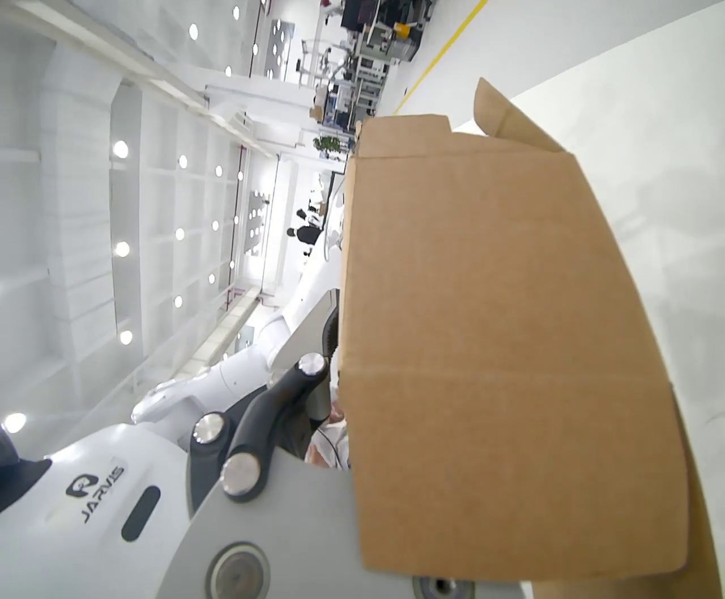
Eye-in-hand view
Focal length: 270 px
From the camera's viewpoint, the farther of the surface at (x=244, y=226) and the surface at (x=416, y=332) is the surface at (x=244, y=226).
The estimated depth of the surface at (x=312, y=99) from the camera is 4.4 m.
Straight-line distance, the surface at (x=132, y=229) to the surface at (x=312, y=99): 3.6 m.
In this image, the depth of the surface at (x=132, y=229) is roughly 4.1 m.
